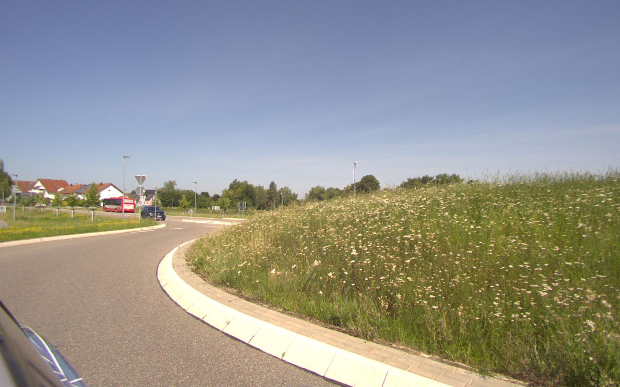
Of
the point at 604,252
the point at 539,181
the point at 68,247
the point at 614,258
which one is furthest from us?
the point at 68,247

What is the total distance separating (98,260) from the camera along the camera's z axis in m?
8.80

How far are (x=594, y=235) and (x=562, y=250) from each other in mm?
667

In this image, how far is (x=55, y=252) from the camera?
35.1ft

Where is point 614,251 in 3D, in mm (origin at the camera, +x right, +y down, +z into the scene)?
(3748, 699, 3901)

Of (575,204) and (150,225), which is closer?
(575,204)

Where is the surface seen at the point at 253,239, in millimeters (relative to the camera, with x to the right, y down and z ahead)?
(-1231, 1084, 7597)

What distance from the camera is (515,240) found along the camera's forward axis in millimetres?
4658

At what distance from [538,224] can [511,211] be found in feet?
2.31

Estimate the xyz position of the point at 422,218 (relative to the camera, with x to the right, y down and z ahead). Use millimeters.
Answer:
(2194, 467, 6032)

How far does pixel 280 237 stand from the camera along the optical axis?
6.81 meters

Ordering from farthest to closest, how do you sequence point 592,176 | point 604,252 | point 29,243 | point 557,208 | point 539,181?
point 29,243
point 539,181
point 592,176
point 557,208
point 604,252

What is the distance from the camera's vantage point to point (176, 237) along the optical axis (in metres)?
15.5

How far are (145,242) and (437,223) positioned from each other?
11973 mm

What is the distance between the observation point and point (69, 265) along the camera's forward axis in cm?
804

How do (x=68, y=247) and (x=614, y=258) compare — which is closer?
(x=614, y=258)

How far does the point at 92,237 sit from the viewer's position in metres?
15.8

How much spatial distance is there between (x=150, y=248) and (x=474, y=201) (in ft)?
33.7

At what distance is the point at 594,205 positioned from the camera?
5.03 m

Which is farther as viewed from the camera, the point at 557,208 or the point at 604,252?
the point at 557,208

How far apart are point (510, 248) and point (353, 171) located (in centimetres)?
3195

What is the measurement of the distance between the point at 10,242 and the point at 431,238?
15517mm

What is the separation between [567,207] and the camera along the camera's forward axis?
222 inches
